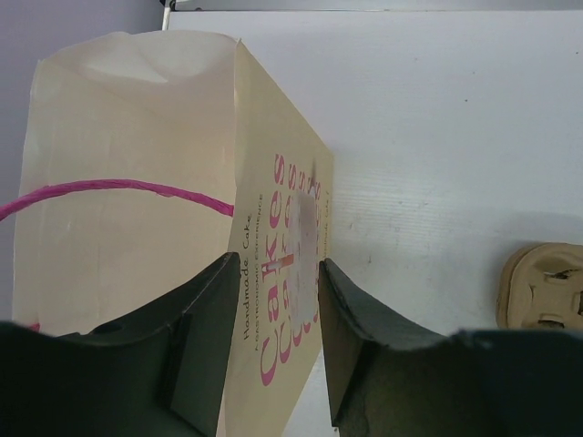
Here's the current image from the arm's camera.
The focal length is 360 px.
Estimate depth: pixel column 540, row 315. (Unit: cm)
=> 34.1 cm
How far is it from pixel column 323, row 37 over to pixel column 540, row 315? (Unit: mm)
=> 377 mm
